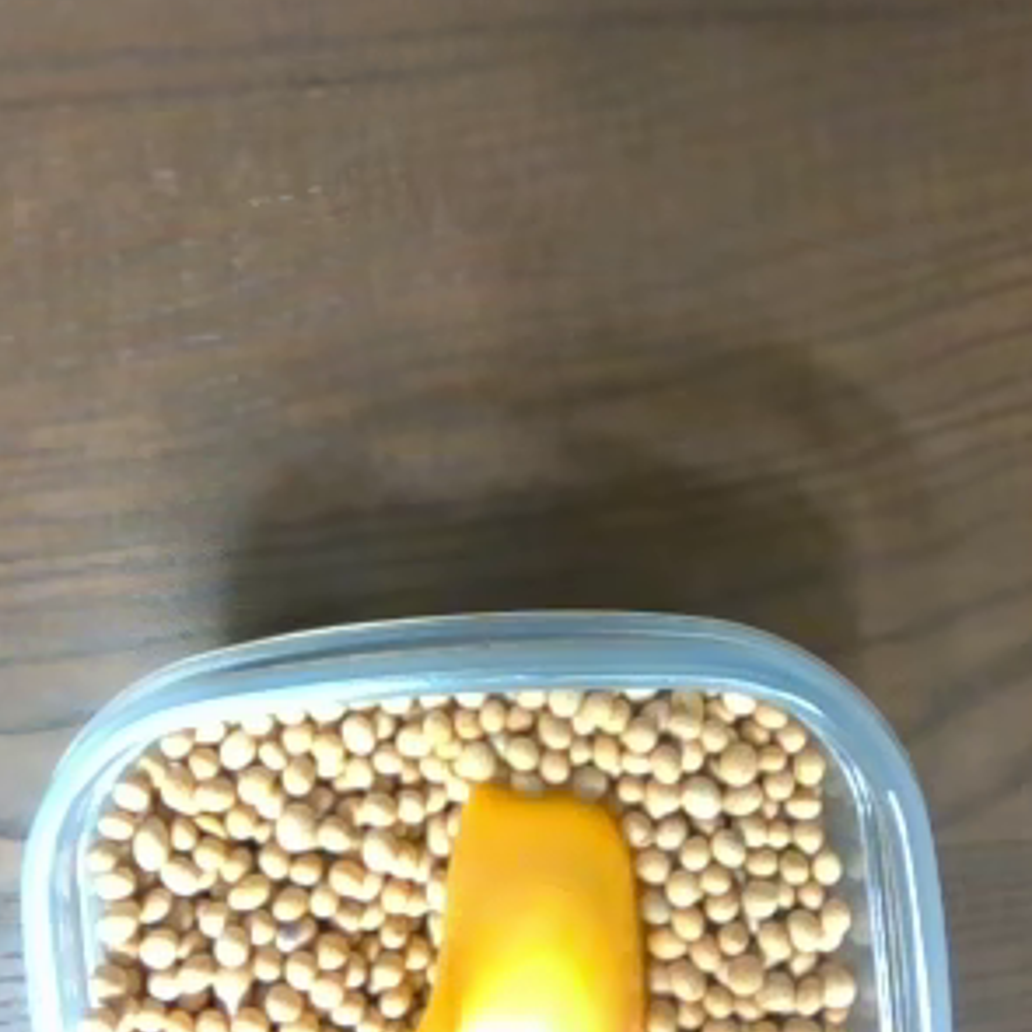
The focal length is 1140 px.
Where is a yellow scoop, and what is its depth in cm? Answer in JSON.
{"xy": [543, 925], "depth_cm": 19.0}
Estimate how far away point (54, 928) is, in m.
0.201
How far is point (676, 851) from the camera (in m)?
0.210
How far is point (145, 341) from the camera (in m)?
0.271
